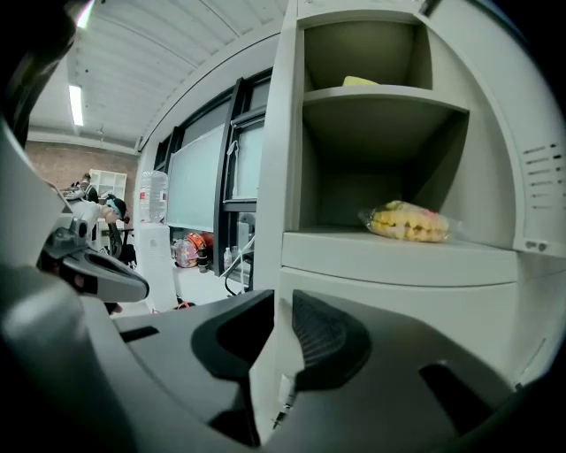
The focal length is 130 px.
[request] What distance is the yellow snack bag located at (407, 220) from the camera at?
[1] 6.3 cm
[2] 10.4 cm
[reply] 2
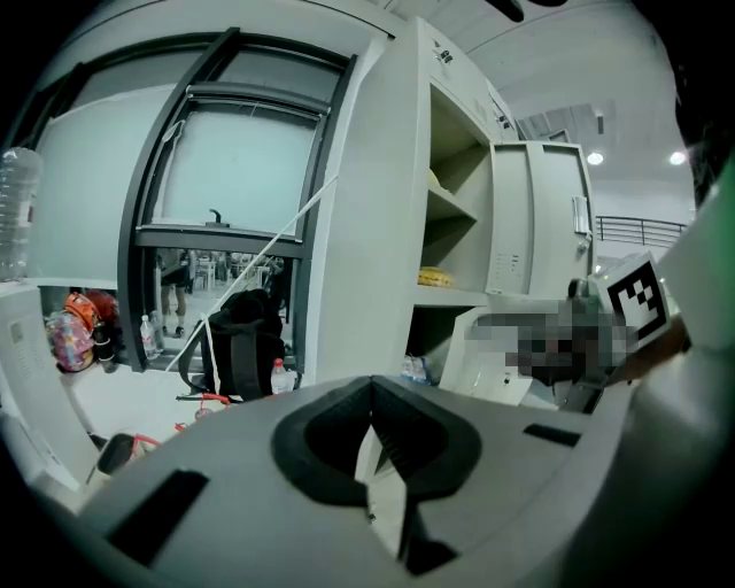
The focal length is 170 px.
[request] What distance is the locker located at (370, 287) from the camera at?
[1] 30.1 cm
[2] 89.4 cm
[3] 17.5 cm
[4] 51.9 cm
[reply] 1
